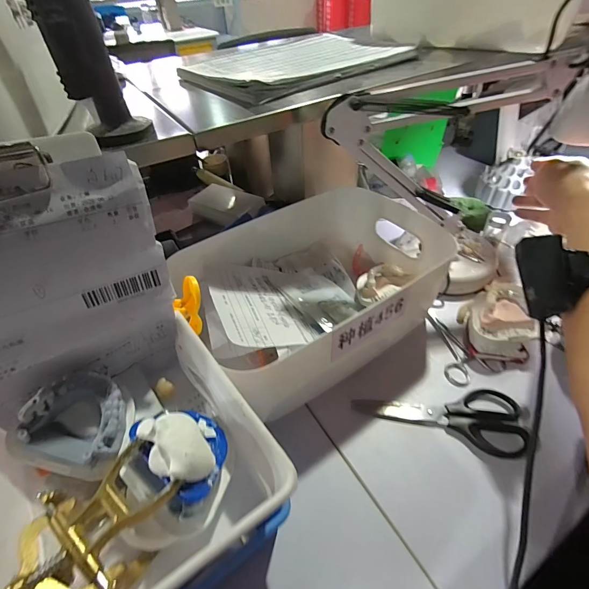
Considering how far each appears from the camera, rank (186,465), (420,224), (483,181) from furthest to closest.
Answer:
1. (483,181)
2. (420,224)
3. (186,465)

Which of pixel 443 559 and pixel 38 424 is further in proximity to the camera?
pixel 443 559

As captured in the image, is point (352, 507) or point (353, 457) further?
point (353, 457)

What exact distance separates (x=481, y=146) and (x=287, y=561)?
0.831 metres

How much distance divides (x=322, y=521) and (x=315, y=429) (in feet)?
0.258

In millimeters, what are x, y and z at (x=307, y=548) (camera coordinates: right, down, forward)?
(11, 211, 279)

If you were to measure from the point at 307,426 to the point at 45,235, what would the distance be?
0.277 meters

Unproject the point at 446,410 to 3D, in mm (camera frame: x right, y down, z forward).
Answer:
(157, 121, 349)

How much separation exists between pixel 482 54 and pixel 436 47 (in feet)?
0.221

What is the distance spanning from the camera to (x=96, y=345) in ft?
0.851

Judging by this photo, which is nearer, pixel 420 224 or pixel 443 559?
pixel 443 559

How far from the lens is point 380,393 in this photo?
374mm

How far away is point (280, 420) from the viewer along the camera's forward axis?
347mm

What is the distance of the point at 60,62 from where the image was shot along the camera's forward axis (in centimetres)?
26.2

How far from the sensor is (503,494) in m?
0.298

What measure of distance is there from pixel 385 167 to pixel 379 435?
0.298m

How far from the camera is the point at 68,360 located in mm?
250

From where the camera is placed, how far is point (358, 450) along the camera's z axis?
1.087ft

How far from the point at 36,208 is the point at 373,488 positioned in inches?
13.20

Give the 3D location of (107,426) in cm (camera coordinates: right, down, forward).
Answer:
(-12.9, 9.1, 23.2)

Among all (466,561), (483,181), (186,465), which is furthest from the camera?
(483,181)

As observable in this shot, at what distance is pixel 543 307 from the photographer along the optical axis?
28.3 centimetres

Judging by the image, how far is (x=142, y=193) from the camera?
0.221m
